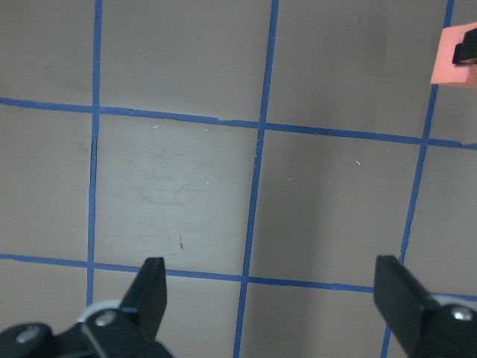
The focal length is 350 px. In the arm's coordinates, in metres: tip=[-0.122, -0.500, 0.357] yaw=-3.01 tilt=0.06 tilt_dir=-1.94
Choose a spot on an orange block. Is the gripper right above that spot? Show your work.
Orange block: pixel (448, 74)
Where the gripper would land: (250, 167)
Error right in the picture ≈ 0.220 m
Error up in the picture ≈ 0.115 m
Picture right, in the arm's axes = (cos(yaw), sin(yaw)) = (cos(-3.01), sin(-3.01)) = (-0.991, -0.131)
Picture up, in the arm's axes = (-sin(yaw), cos(yaw)) = (0.131, -0.991)
Move = error right · picture right + error up · picture up = 0.220 · (-0.991, -0.131) + 0.115 · (0.131, -0.991) = (-0.203, -0.143) m
Goal = tip + move = (-0.122, -0.500) + (-0.203, -0.143) = (-0.325, -0.643) m
Length of the move = √((-0.203)² + (-0.143)²) = 0.248 m
Lined up (within 0.02 m)? 0.248 ≥ 0.02, so no
